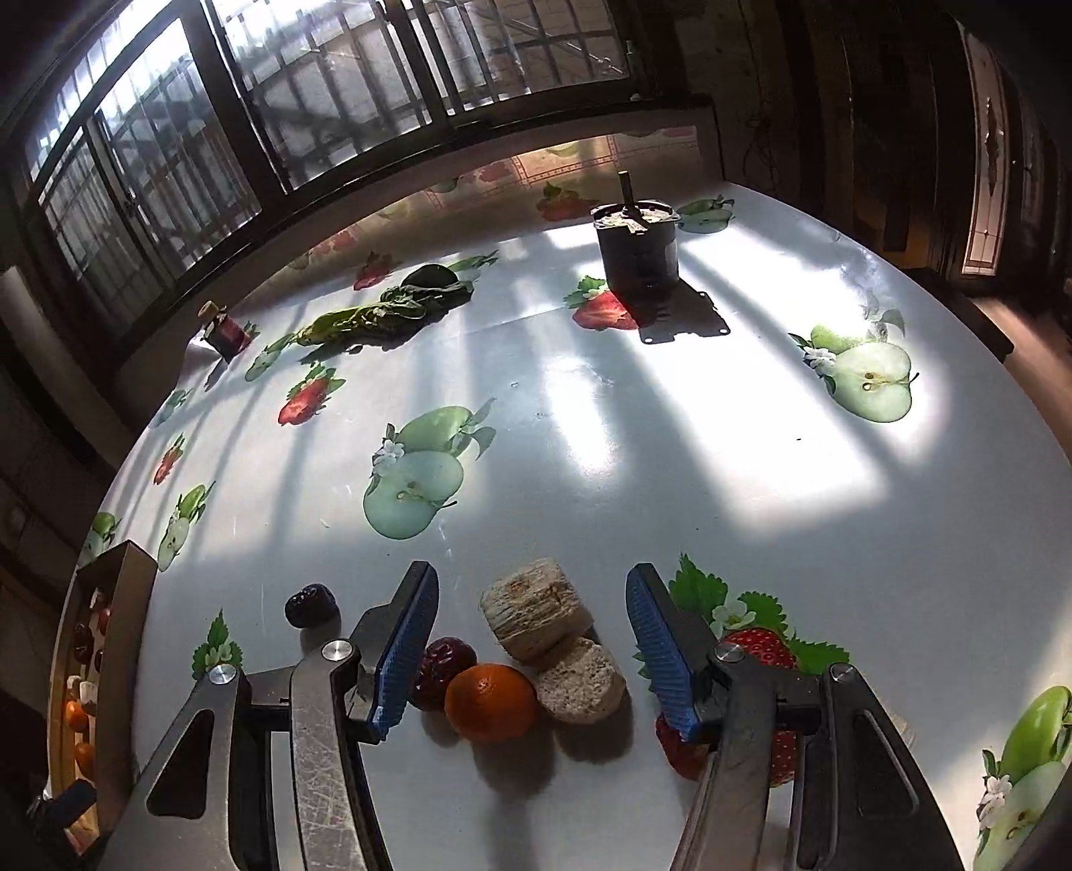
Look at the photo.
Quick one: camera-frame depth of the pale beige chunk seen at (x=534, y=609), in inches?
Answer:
about 4.7 inches
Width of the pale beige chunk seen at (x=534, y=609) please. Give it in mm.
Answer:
about 28 millimetres
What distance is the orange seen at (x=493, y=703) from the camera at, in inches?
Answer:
about 4.2 inches
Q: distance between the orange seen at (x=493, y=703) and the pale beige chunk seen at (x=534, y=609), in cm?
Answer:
about 3.2 centimetres
